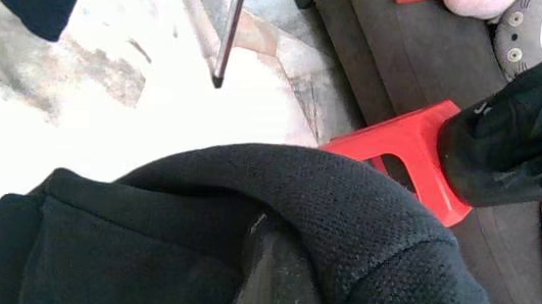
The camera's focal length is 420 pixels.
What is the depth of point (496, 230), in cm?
114.3
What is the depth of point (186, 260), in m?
0.114
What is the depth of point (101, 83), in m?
0.863
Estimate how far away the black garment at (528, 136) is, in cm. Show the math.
Real size ~ 23.3 cm
Edge pixels: (521, 74), (537, 199)
Size in pixels = sqrt((537 - 521)**2 + (199 - 74)**2) = 126 px
Distance from the camera = focal length * real size / size in pixels = 420 * 23.3 / 126 = 77.7 cm
